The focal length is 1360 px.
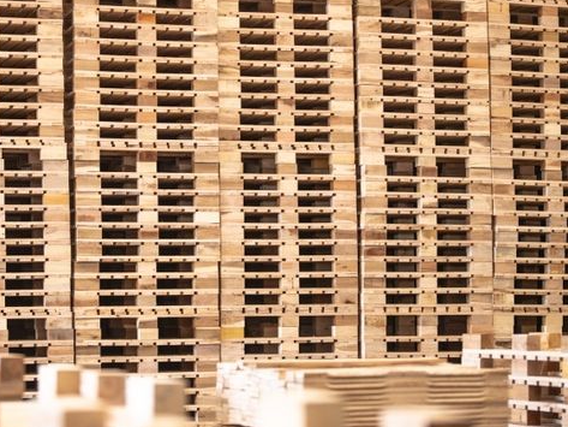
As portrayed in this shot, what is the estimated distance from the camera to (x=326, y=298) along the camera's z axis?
10474 millimetres

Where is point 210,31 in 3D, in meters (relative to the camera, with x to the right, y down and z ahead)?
(-0.54, -1.35, 10.12)

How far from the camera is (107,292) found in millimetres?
9731

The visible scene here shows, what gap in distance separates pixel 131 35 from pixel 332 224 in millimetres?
2078

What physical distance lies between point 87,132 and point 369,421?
3940 millimetres

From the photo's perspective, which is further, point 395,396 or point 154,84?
point 154,84

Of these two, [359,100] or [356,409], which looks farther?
[359,100]

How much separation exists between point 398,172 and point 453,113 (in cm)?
63

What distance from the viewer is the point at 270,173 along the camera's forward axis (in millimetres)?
10431

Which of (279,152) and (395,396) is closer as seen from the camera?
(395,396)

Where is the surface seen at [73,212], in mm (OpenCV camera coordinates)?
(-1529, -8, 9861)

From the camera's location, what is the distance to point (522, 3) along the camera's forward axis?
11.2m

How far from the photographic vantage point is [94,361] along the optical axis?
960 centimetres

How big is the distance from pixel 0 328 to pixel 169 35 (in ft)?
8.39

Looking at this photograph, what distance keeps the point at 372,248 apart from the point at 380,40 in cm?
161

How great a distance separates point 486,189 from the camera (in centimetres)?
1084

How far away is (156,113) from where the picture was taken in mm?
9998

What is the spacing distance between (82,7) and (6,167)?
1291 mm

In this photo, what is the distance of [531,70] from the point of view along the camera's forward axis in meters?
11.3

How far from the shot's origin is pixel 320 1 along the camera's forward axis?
10.7 meters

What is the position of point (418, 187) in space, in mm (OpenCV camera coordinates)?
(1038, -205, 10698)
